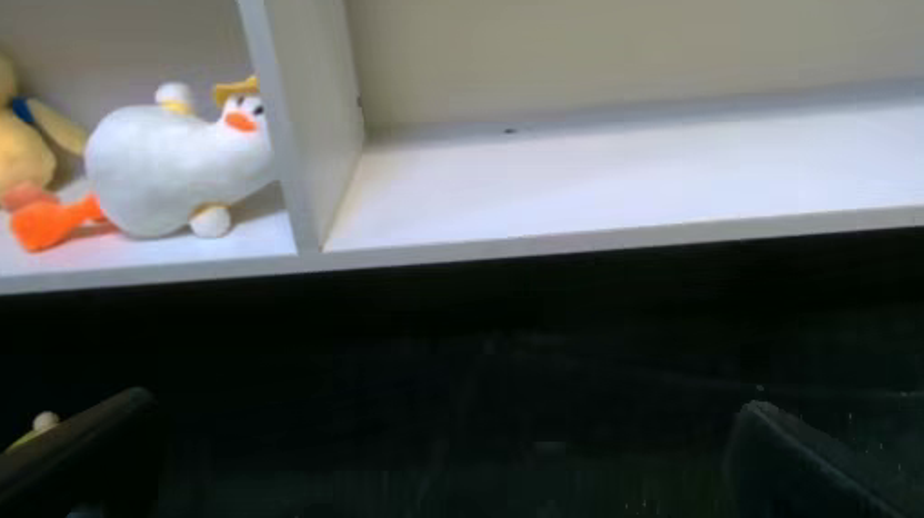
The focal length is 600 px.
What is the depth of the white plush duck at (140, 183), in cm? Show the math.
True size ≈ 7.5 cm
Edges: (135, 105), (145, 236)
Apparent size = √((145 - 135)² + (236 - 105)²) = 131 px
Depth = focal length · true size / apparent size = 600 · 7.5 / 131 = 34.4 cm
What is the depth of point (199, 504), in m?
0.29
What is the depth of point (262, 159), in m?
0.34
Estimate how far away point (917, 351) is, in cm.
32.4
